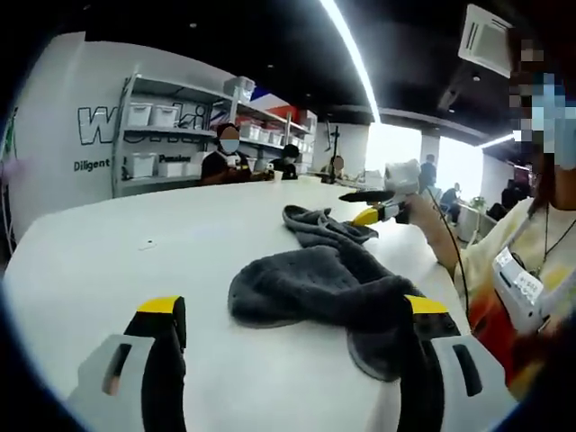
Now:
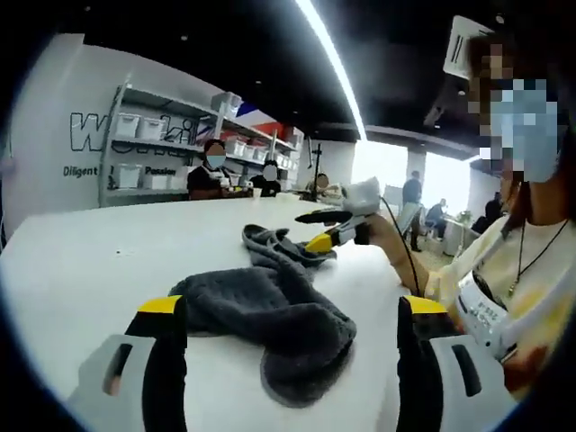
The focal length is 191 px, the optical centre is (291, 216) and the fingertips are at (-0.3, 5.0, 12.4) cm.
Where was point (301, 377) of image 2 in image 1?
[390, 351]
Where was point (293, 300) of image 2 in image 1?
[363, 277]
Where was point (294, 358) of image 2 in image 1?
[383, 333]
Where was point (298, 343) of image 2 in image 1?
[385, 318]
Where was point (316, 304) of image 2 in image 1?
[399, 277]
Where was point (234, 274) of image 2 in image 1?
[305, 255]
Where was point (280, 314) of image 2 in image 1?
[371, 290]
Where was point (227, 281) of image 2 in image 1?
[299, 262]
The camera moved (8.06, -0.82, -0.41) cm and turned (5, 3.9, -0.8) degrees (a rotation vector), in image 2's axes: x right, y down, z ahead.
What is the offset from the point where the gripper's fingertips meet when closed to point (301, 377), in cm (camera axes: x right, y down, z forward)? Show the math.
Same point in image 1: (390, 351)
Lens distortion: too large to triangulate
Depth by eye ≈ 13.1 cm
Right of the camera ≈ 0.9 cm
Down from the camera ≈ 15.2 cm
Offset = (right, down, depth) - fingertips = (0.9, 15.2, 13.1) - (-0.3, 5.0, 12.4) = (1.2, 10.2, 0.7) cm
Between the fingers? no
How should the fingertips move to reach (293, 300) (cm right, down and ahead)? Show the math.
Same point in image 1: (363, 277)
Lens distortion: too large to triangulate
Depth by eye ≈ 26.0 cm
Right of the camera ≈ 0.4 cm
Down from the camera ≈ 12.3 cm
Offset = (right, down, depth) - fingertips = (0.4, 12.3, 26.0) - (-0.3, 5.0, 12.4) = (0.7, 7.3, 13.6) cm
Between the fingers? no
